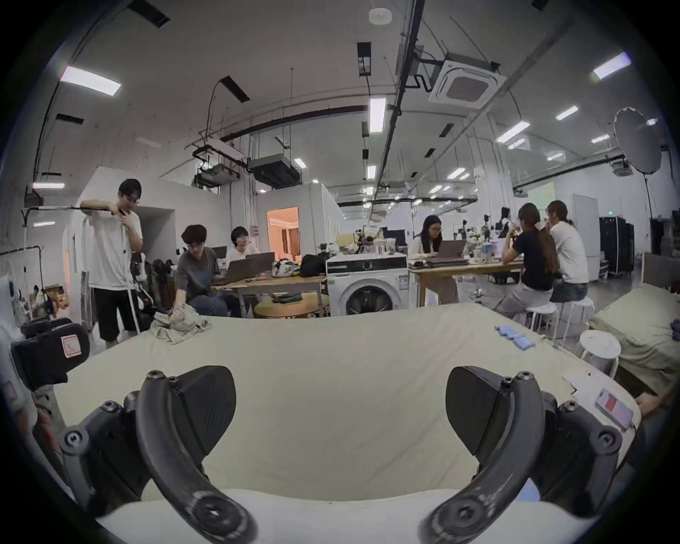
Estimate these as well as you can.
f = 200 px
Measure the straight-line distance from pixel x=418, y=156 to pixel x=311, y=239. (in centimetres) 569.1 cm
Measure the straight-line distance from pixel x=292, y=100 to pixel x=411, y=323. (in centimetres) 581.2 cm
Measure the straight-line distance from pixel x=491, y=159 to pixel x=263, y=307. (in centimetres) 718.6 cm
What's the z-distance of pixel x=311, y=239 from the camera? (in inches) 249.0 in
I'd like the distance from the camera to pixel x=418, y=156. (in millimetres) 7125 mm
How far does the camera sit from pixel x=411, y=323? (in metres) 0.865 m
